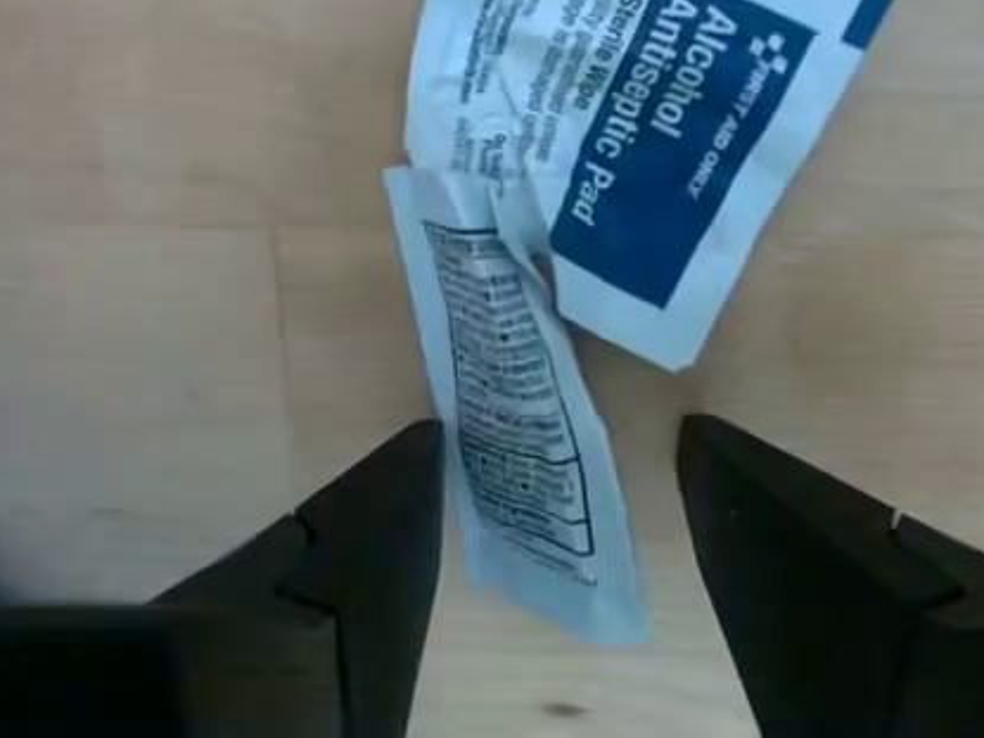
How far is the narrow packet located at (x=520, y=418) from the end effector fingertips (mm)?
Roughly 11 mm.

